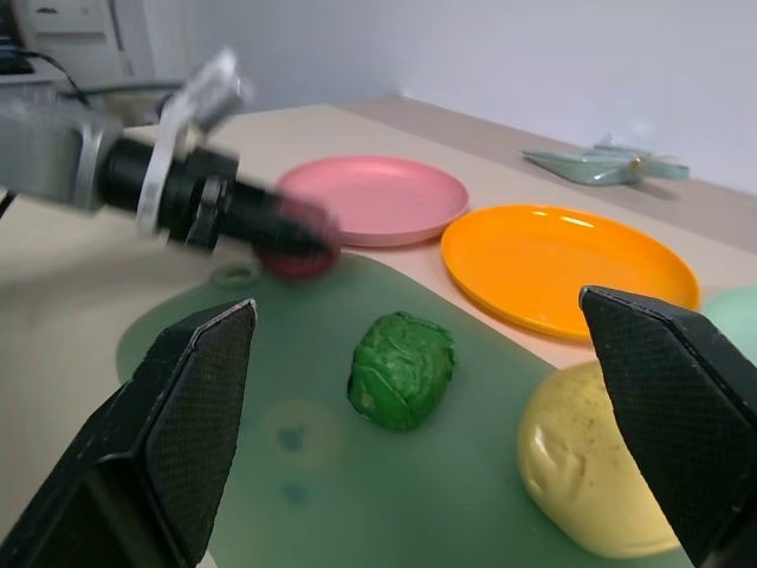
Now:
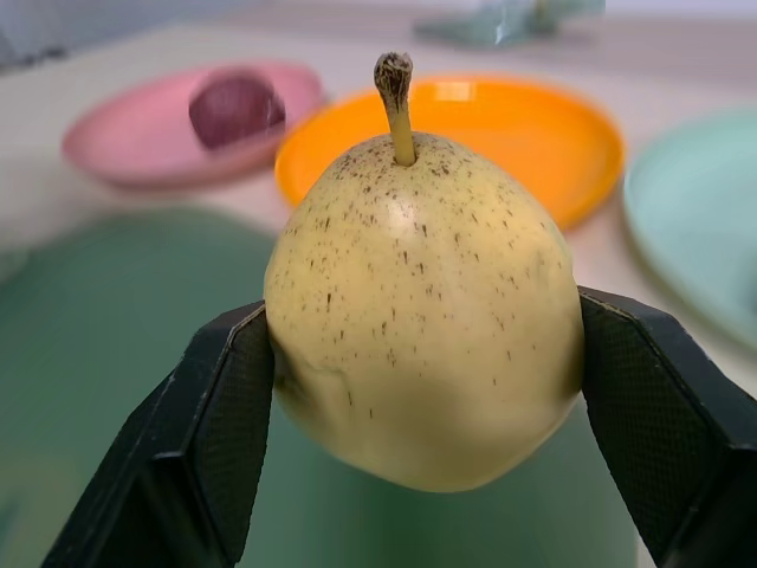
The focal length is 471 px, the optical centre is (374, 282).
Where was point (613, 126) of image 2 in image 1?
[693, 273]
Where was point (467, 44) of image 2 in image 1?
[569, 179]
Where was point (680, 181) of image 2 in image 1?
[741, 323]
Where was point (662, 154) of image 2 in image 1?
[729, 301]
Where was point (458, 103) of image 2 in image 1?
[569, 228]
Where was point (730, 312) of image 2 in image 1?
out of view
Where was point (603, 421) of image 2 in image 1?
on the gripper
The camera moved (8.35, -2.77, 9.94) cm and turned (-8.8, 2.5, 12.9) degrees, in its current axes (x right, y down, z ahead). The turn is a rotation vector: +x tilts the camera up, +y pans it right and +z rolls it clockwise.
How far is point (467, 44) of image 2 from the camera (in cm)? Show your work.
Same point in image 1: (569, 179)
Lens distortion: small
Corrected for the turn = (569, 179) rotated by (8.8, -2.5, -12.9) degrees = (518, 62)
Disparity in x = 518 - 467 = 51 px
Pixels from centre = 518 - 374 = 144 px
Depth = (focal length · move right - pixels from centre · move ahead) / disparity = (471 · 8.35 - 144 · 9.94) / 51 = (3932.85 - 1431.36) / 51 = 2501.49 / 51 = 49.0 cm
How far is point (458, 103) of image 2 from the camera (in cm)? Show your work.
Same point in image 1: (569, 228)
Lens distortion: small
Corrected for the turn = (569, 228) rotated by (8.8, -2.5, -12.9) degrees = (527, 114)
Disparity in x = 527 - 458 = 69 px
Pixels from centre = 527 - 374 = 153 px
Depth = (focal length · move right - pixels from centre · move ahead) / disparity = (471 · 8.35 - 153 · 9.94) / 69 = (3932.85 - 1520.82) / 69 = 2412.03 / 69 = 35.0 cm
